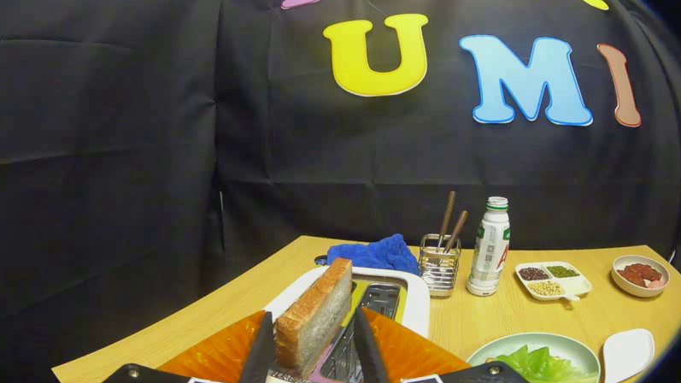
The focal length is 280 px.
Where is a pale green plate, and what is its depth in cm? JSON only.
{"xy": [499, 346], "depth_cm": 26.0}
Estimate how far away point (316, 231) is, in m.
0.847
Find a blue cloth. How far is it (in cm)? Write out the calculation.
Pixel: (385, 254)
Edges: (333, 245), (413, 255)
Size in pixels = sqrt((413 - 333)**2 + (255 - 245)**2) = 81 px
Physical size ~ 16.3 cm
Distance = focal length * physical size / size in pixels = 280 * 16.3 / 81 = 56.3 cm
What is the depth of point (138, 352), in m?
0.296
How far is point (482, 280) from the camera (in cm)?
42.2
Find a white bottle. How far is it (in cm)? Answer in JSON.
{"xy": [491, 244], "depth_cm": 40.4}
